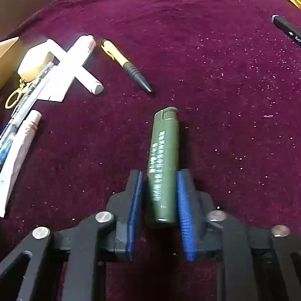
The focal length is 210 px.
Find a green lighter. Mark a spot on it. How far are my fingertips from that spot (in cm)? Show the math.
Where the fingertips would meet: at (161, 178), depth ≈ 12.9 cm
Green lighter: at (162, 161), depth ≈ 12.1 cm
Forward = object depth − fingertip depth = 12.1 − 12.9 = -0.8 cm
Right of the fingertips ≈ 0.1 cm
Down from the fingertips ≈ -1.3 cm
Straight-line distance = √(forward² + right² + down²) = √((-0.8)² + 0.1² + (-1.3)²) = 1.5 cm
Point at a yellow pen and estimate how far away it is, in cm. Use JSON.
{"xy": [125, 63], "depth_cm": 20.6}
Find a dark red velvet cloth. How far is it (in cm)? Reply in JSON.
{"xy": [229, 95], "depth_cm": 16.8}
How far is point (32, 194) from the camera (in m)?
0.134
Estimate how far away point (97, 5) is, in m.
0.395
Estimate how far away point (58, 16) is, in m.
0.405
